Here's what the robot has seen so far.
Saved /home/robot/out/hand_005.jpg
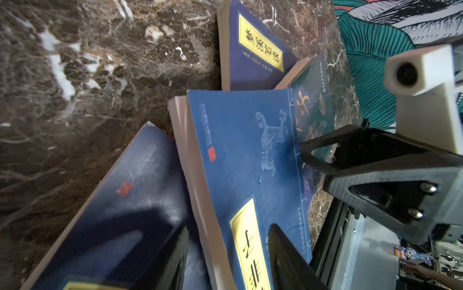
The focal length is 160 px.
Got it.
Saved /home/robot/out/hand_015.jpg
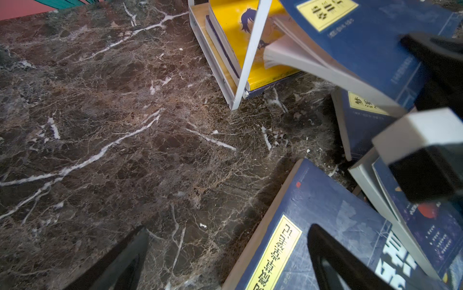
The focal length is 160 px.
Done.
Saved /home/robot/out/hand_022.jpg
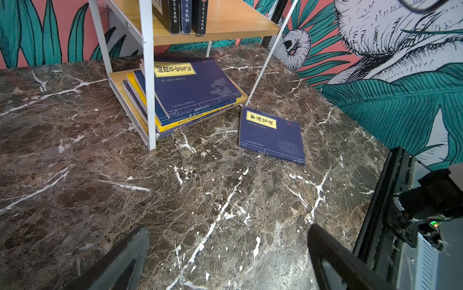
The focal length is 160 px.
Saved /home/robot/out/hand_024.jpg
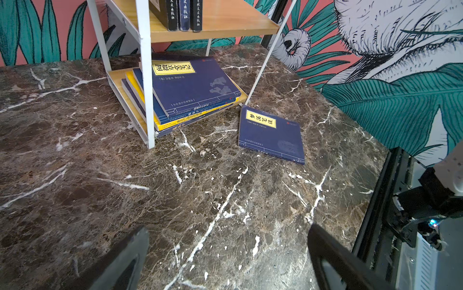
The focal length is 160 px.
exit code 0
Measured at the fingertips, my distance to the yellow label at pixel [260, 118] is 0.401 m.
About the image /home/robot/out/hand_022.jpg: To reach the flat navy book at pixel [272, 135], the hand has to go right.
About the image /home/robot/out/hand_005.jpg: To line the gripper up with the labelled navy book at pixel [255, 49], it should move 0.037 m to the right and 0.090 m up.
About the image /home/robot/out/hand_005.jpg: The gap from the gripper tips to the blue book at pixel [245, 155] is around 0.049 m.
